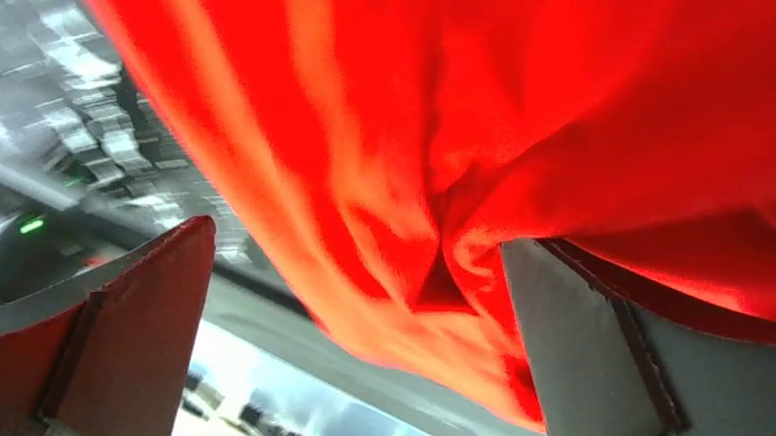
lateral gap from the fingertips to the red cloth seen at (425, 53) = 0.016 m to the right
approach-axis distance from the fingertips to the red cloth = 0.013 m
